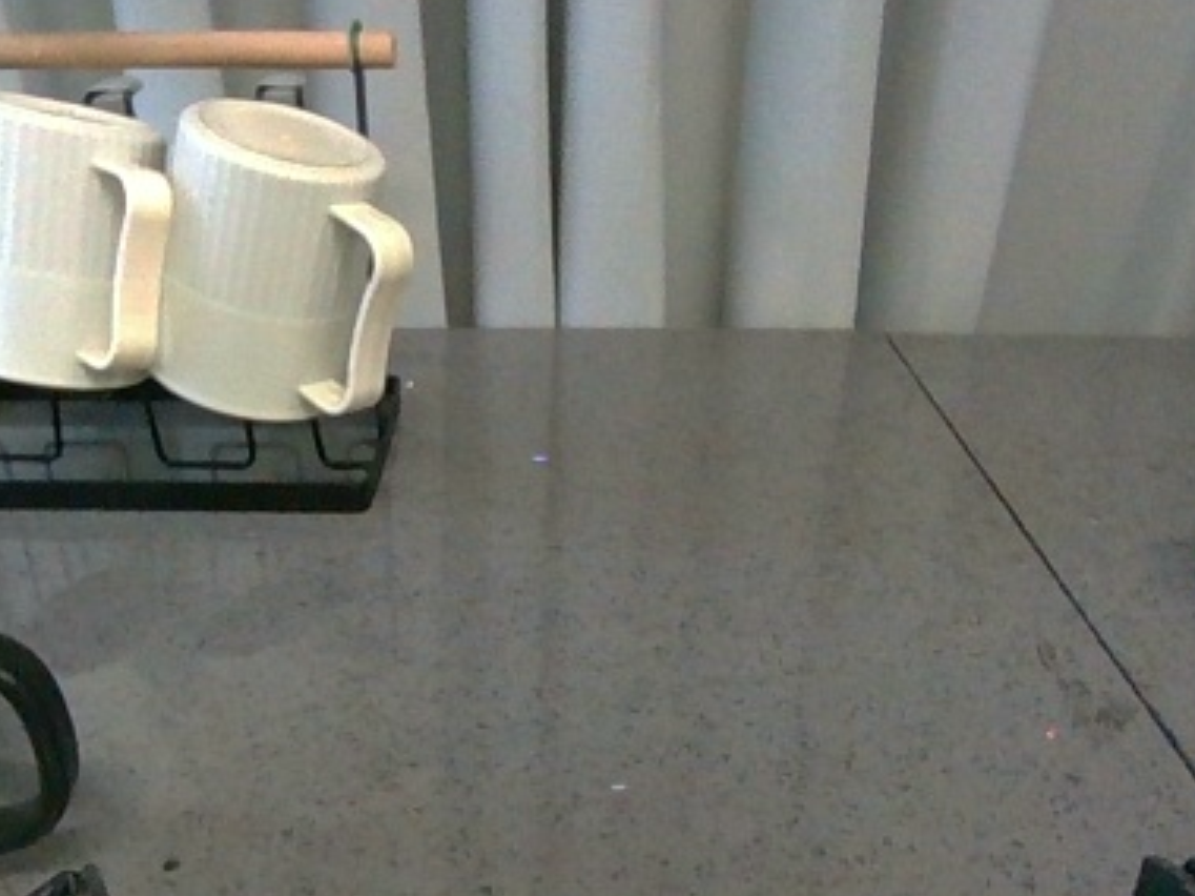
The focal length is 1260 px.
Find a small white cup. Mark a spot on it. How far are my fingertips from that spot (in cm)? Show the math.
Where the fingertips would meet: pixel (579, 894), depth ≈ 10.0 cm
Small white cup: pixel (61, 200), depth ≈ 42.0 cm
Forward = object depth - fingertip depth = 42.0 - 10.0 = 32.0 cm
Right of the fingertips ≈ -14.8 cm
Down from the fingertips ≈ -16.1 cm
Total distance = √(forward² + right² + down²) = √(32.0² + (-14.8)² + (-16.1)²) = 38.8 cm
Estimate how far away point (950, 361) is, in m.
0.66
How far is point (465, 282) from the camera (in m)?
0.70
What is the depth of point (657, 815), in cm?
33.9
